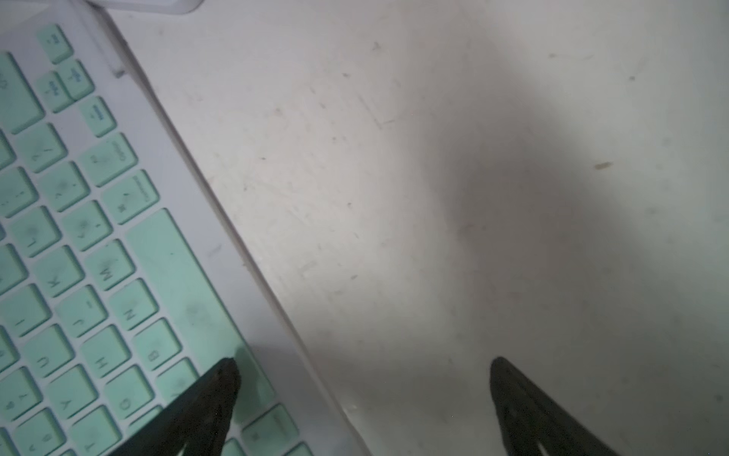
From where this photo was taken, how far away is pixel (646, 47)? about 11.9cm
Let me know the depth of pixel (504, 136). about 11.3cm
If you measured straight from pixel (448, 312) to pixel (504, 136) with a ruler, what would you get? about 7.6cm
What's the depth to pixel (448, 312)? about 10.9cm
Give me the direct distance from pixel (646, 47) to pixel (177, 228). about 22.1cm
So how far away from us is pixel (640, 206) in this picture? about 11.5cm
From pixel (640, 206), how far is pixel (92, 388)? about 23.9cm
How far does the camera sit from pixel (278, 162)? about 10.8cm
